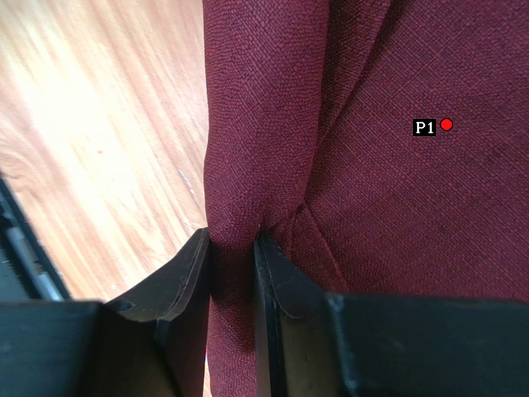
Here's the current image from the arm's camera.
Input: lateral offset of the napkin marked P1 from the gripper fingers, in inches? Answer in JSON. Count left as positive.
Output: {"left_in": -2.8}
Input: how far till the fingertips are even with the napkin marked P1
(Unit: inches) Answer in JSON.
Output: {"result_in": 0.5}
